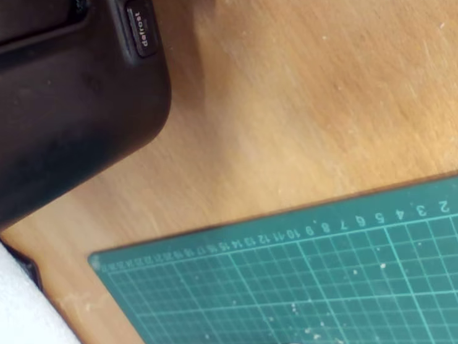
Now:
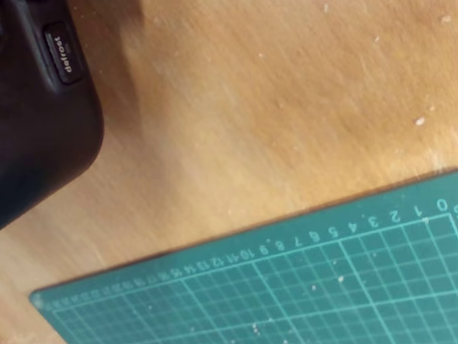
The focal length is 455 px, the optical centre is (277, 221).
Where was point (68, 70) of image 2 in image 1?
[145, 44]
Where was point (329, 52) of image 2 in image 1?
[393, 37]
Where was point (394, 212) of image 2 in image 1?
[443, 202]
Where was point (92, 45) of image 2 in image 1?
[166, 22]
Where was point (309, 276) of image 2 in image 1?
[352, 260]
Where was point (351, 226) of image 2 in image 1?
[399, 213]
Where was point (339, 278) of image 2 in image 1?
[381, 264]
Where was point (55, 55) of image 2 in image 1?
[135, 30]
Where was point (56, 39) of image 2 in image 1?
[136, 14]
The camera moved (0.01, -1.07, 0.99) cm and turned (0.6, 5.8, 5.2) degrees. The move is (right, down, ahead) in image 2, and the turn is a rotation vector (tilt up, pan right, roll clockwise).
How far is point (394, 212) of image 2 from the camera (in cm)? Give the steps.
Match in image 1: (443, 202)
Lens distortion: small
With the camera's turn undone = (443, 202) rotated by (-0.6, -5.8, -5.2) degrees = (390, 195)
Parallax in y = 195 − 212 = -17 px
Pixels from centre = 195 − 221 = -26 px
Depth = (focal length × move down − pixels from centre × move ahead) / parallax = (455 × (-1.07) − (-26) × 0.99) / (-17) = (-486.85 − (-25.74)) / (-17) = -461.11 / (-17) = 27.1 cm
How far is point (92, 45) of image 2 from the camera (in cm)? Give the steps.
Match in image 1: (166, 22)
Lens distortion: small
With the camera's turn undone = (166, 22) rotated by (-0.6, -5.8, -5.2) degrees = (98, 35)
Parallax in y = 35 − 45 = -10 px
Pixels from centre = 35 − 221 = -186 px
Depth = (focal length × move down − pixels from centre × move ahead) / parallax = (455 × (-1.07) − (-186) × 0.99) / (-10) = (-486.85 − (-184.14)) / (-10) = -302.71 / (-10) = 30.3 cm
